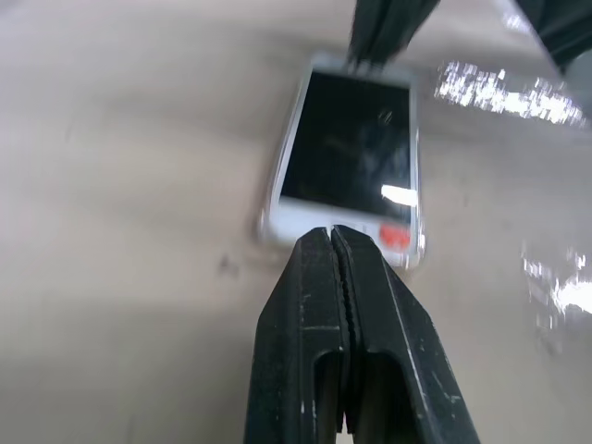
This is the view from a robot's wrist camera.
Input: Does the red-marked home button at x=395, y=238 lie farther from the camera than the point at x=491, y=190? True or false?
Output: false
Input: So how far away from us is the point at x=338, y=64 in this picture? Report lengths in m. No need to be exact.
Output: Roughly 0.19 m.
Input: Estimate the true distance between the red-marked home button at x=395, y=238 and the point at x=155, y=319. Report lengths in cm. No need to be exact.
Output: It's about 8 cm.
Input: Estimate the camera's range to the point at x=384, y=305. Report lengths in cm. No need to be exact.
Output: It's roughly 6 cm from the lens.
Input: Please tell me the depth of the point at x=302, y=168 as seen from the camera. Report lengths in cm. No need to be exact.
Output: Approximately 14 cm.
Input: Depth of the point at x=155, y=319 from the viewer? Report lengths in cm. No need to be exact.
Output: About 10 cm.
